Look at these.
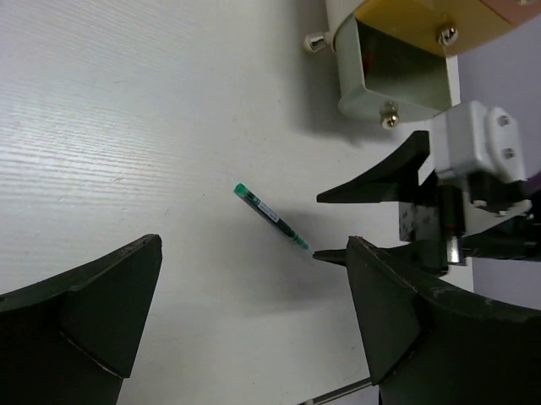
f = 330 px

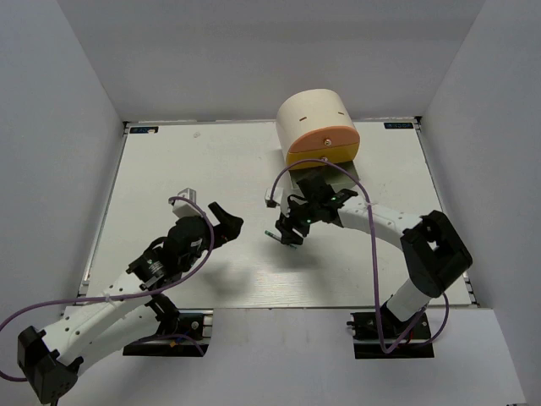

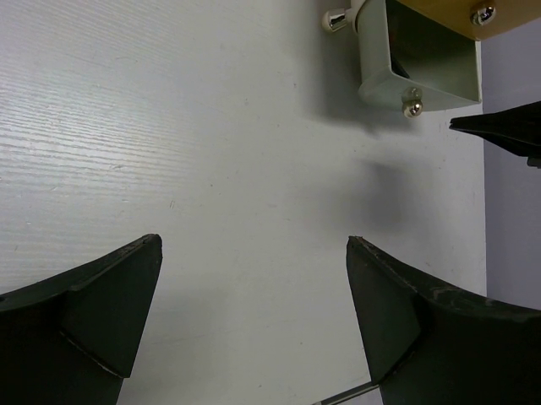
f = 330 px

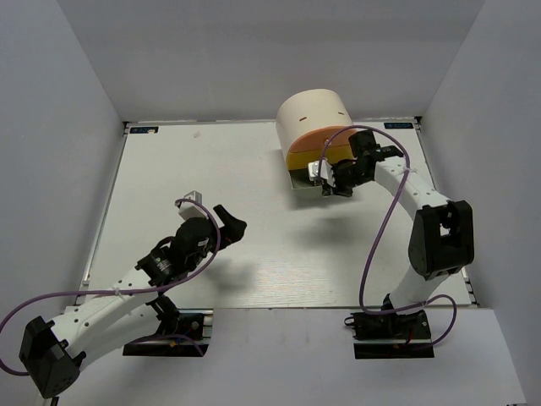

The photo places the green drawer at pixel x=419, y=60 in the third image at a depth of forty-four centimetres.
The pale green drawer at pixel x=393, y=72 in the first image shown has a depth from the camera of forty-eight centimetres.
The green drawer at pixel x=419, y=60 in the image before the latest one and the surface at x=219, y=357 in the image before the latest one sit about forty-four centimetres from each other.
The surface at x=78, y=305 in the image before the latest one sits eight centimetres from the camera.
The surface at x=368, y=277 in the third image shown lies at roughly twelve centimetres from the camera.
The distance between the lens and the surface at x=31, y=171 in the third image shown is twenty-one centimetres.
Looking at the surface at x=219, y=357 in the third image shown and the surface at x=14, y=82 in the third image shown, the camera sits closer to the surface at x=14, y=82 in the third image shown.
